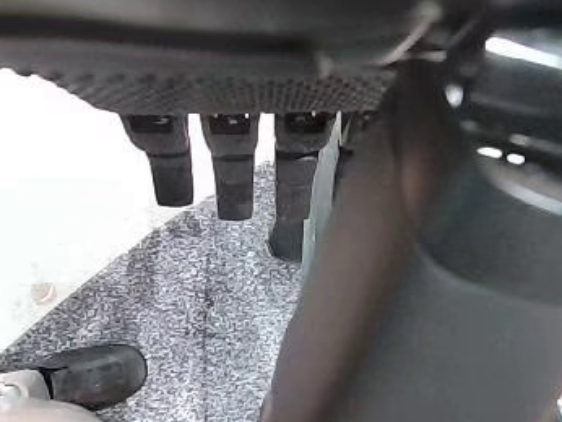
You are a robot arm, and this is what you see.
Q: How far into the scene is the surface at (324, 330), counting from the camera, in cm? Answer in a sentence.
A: The estimated depth of the surface at (324, 330) from the camera is 7.4 cm.
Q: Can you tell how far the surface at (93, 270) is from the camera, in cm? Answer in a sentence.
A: The surface at (93, 270) is at a depth of 57.1 cm.
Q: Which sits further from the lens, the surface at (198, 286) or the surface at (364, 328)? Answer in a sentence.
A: Out of the surface at (364, 328) and the surface at (198, 286), the one further from the camera is the surface at (198, 286).
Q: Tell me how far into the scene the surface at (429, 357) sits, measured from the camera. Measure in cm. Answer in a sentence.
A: From the viewpoint of this photo, the surface at (429, 357) is 6.3 cm away.
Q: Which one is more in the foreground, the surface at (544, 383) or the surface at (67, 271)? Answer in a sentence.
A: Between the surface at (67, 271) and the surface at (544, 383), the nearer to the camera turns out to be the surface at (544, 383).
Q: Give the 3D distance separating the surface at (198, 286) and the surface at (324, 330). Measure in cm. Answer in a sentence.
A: The actual distance between the surface at (198, 286) and the surface at (324, 330) is close to 54.5 cm.
